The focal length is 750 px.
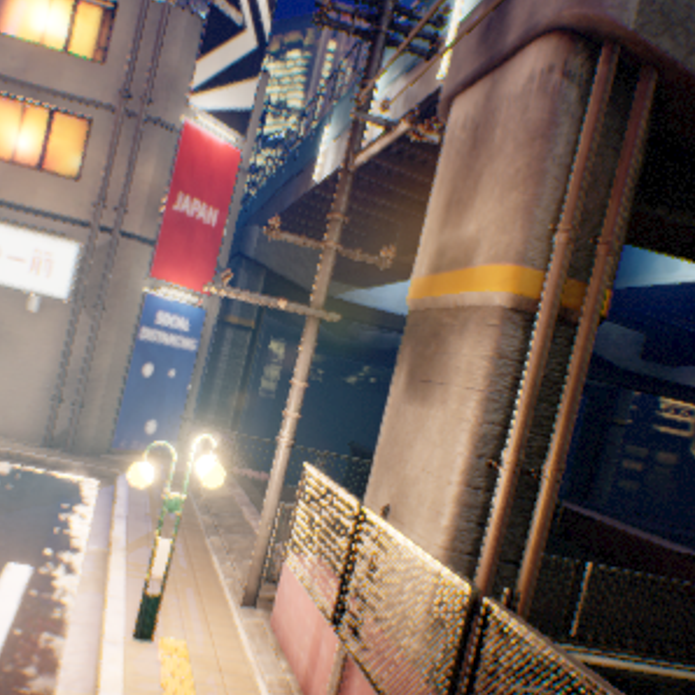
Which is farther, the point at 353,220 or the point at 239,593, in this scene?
the point at 353,220

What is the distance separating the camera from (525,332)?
926 centimetres

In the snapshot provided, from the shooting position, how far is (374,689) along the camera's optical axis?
5559 millimetres

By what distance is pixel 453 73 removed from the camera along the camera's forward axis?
1198 cm

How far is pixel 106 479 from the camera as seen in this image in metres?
17.0

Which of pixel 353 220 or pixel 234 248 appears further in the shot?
pixel 234 248

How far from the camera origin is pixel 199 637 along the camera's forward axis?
8.48 metres

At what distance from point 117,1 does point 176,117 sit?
3.11m

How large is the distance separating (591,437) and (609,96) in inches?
2035

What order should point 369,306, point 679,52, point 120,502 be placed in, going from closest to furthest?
1. point 679,52
2. point 120,502
3. point 369,306

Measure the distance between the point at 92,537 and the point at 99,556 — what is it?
100cm

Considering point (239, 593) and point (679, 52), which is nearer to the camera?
point (679, 52)

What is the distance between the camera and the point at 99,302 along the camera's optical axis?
60.0 ft

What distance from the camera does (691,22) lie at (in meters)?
9.04

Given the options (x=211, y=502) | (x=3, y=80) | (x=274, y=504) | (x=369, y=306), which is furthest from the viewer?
(x=369, y=306)

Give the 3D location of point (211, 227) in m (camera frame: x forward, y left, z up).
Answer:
(21.22, 4.00, 3.39)

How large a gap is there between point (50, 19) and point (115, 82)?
7.88 ft

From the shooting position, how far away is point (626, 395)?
5752 cm

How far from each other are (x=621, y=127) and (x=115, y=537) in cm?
929

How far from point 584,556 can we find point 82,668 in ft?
53.1

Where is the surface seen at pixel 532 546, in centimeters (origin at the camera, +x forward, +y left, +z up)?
(896, -212, -236)

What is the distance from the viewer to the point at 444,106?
40.3 ft

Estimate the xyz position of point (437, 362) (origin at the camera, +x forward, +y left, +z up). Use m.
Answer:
(10.28, -1.15, -0.23)
